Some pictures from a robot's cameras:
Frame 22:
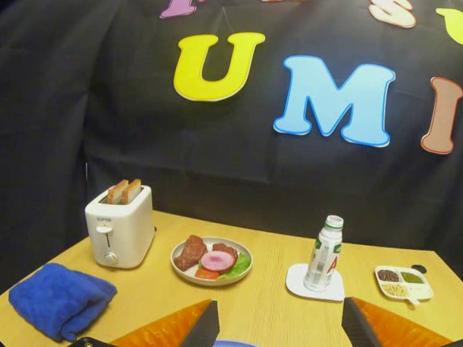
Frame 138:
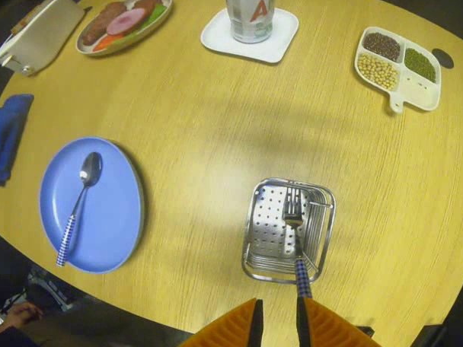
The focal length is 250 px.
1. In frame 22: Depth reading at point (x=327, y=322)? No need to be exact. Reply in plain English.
Estimated at 38 cm.
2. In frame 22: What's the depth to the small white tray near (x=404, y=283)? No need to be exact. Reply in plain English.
Close to 46 cm.
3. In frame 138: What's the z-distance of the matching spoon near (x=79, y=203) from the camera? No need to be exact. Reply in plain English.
Estimated at 34 cm.
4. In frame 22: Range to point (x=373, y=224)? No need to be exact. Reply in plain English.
I'd estimate 72 cm.
